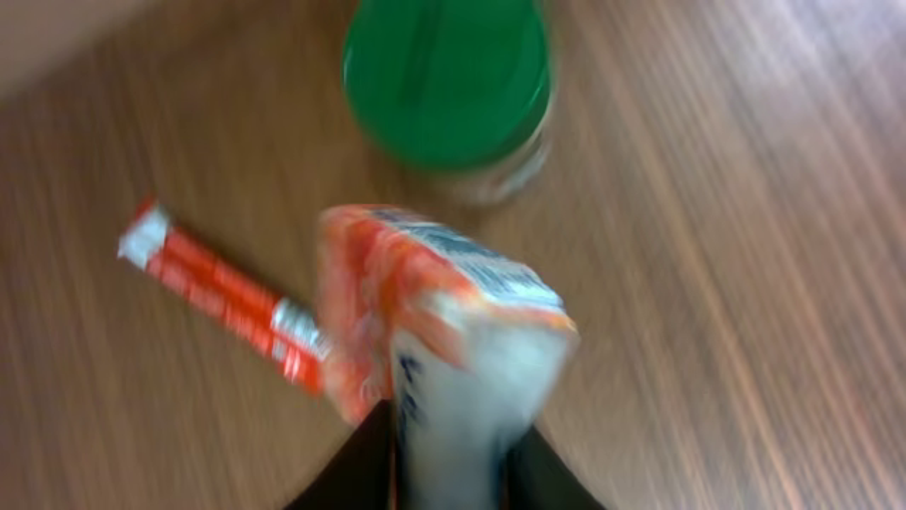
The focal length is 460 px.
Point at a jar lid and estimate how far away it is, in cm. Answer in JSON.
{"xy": [445, 57], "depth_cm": 14.0}
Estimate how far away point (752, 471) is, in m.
0.192
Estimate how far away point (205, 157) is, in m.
0.265
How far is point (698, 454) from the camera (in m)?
0.197
